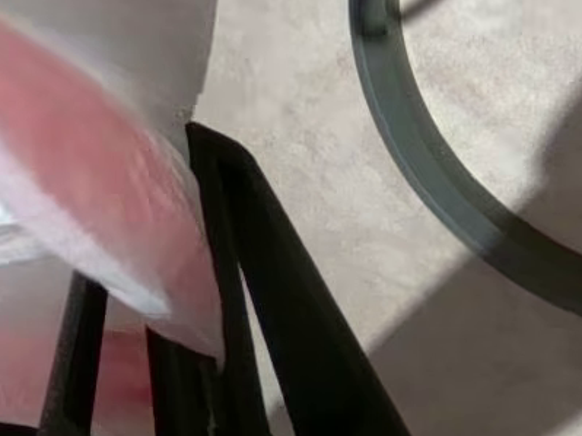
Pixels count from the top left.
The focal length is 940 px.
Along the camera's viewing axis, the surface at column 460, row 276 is 403 millimetres out.
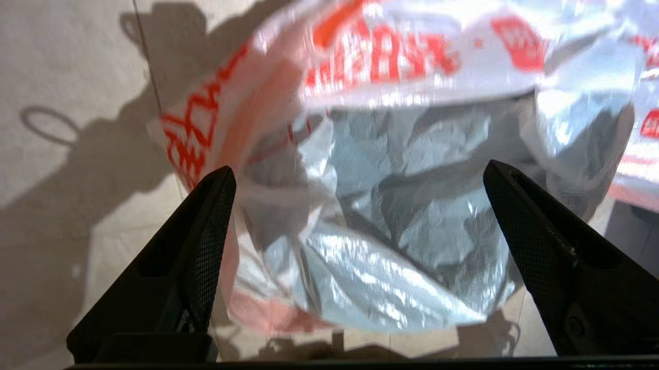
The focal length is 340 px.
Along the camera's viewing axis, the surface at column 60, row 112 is 368 millimetres out.
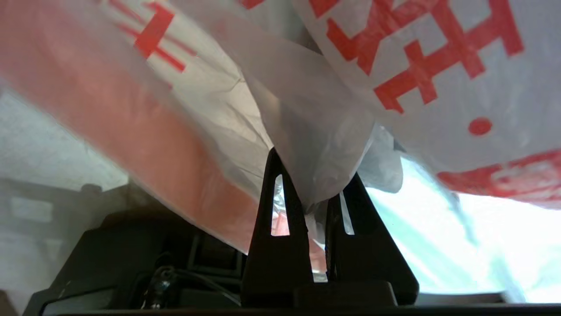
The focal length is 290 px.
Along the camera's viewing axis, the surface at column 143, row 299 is 338 millimetres out.
